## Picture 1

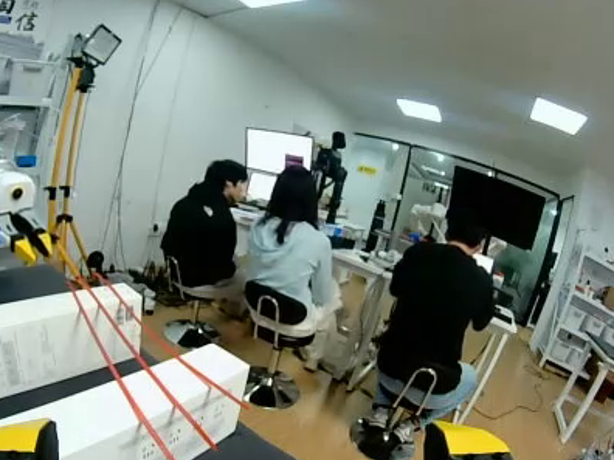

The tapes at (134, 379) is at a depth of 0.26 m.
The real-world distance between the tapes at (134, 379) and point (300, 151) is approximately 2.34 m.
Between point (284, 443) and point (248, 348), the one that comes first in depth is point (284, 443).
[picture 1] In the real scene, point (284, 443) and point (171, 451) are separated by 1.25 m, point to point.
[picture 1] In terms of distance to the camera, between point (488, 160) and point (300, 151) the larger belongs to point (488, 160).
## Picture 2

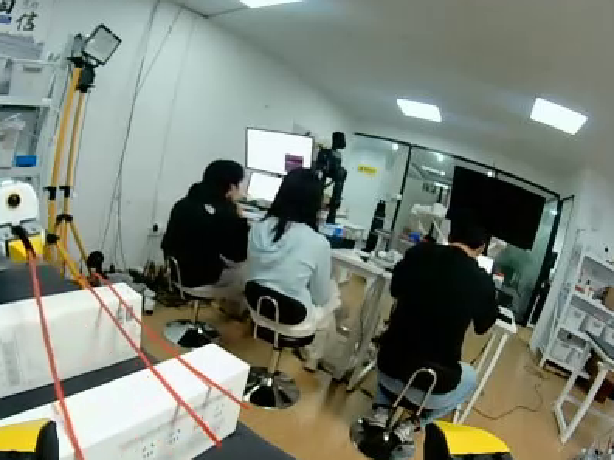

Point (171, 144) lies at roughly 2.81 m from the camera.
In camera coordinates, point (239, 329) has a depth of 2.24 m.
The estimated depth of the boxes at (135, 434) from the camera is 0.20 m.
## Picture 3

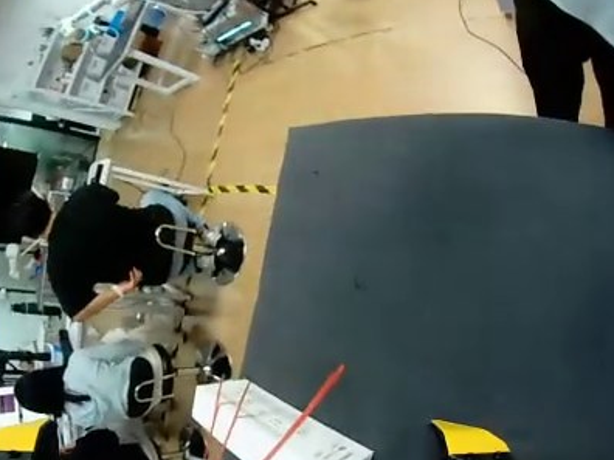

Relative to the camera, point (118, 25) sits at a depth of 2.16 m.
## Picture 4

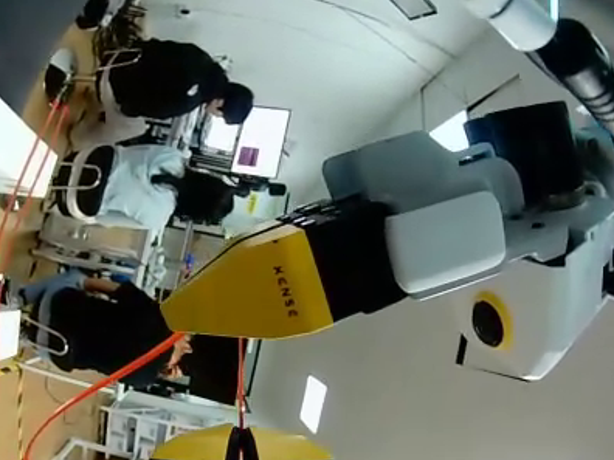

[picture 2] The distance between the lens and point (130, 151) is 2.44 m.
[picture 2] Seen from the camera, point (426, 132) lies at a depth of 5.50 m.
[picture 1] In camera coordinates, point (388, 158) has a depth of 5.81 m.
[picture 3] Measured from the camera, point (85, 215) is 1.12 m away.
